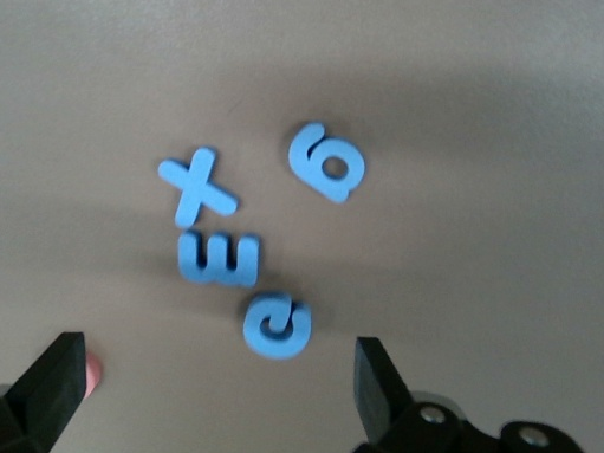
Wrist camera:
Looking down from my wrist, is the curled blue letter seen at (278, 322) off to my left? No
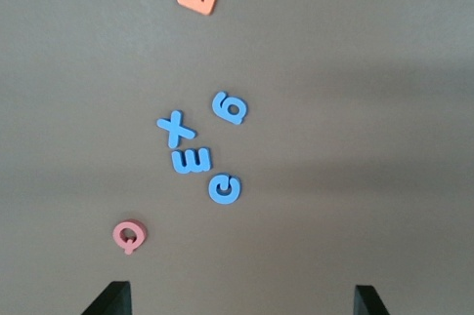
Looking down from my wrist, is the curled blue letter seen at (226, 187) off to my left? Yes
